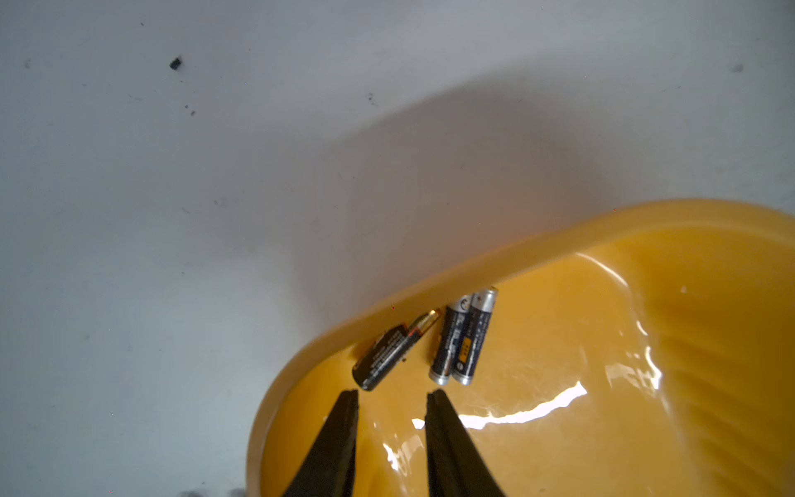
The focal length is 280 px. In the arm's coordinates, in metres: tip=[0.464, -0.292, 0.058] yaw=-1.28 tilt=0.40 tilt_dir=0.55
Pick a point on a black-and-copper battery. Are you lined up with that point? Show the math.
Black-and-copper battery: pixel (393, 346)
Going straight down, the gripper lands at: (401, 357)
Offset right in the picture ≈ -0.004 m
Offset up in the picture ≈ 0.005 m
Picture right, in the arm's axes = (cos(yaw), sin(yaw)) = (cos(-1.28), sin(-1.28)) = (0.287, -0.958)
Picture up, in the arm's axes = (-sin(yaw), cos(yaw)) = (0.958, 0.287)
Move = offset right × picture right + offset up × picture up = -0.004 × (0.287, -0.958) + 0.005 × (0.958, 0.287) = (0.004, 0.005) m
New position = tip + move = (0.464, -0.292) + (0.004, 0.005) = (0.468, -0.287) m
Distance to move = √(0.004² + 0.005²) = 0.006 m
Lined up (within 0.02 m)? 0.006 < 0.02, so yes
